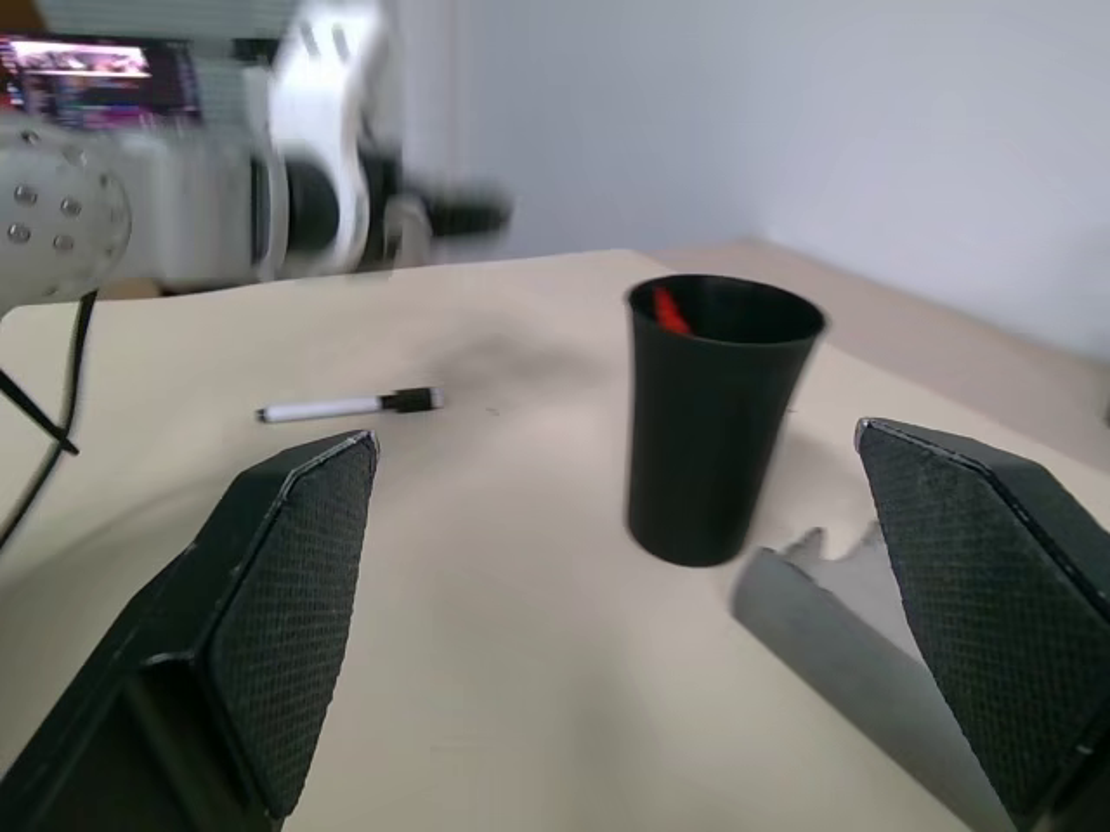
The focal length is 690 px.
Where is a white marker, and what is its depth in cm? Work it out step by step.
Location: (349, 406)
Edge pixels: (257, 417), (441, 397)
Size in pixels = √((441 − 257)² + (417 − 397)²) = 185 px
True size ≈ 10.6 cm
Distance from the camera = focal length × true size / size in pixels = 690 × 10.6 / 185 = 39.5 cm
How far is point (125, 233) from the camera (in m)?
0.23
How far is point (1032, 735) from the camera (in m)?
0.07
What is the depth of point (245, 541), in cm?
6.4
